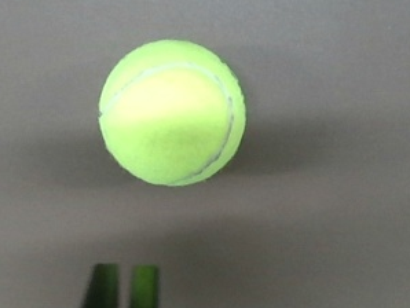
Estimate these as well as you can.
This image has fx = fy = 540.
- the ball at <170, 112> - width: 64mm
